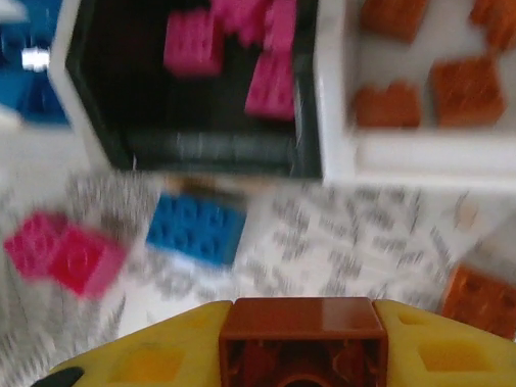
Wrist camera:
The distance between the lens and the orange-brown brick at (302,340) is 76 mm.
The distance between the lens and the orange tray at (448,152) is 176 mm.
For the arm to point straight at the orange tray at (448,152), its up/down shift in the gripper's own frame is 4 mm up.
